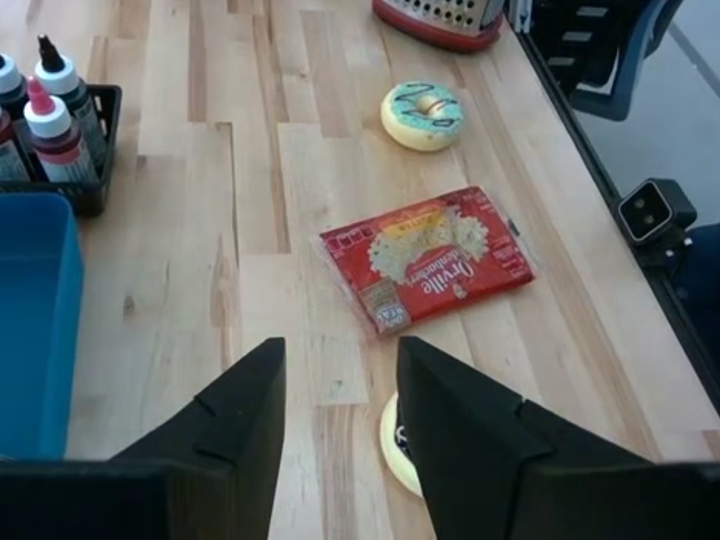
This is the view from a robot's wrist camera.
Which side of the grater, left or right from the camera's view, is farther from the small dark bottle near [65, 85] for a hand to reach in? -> right
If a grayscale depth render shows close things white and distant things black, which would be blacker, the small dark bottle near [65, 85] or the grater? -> the grater
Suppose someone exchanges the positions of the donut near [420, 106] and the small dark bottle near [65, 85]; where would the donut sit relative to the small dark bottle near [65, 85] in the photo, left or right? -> left
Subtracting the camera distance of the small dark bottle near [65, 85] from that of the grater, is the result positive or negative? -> positive
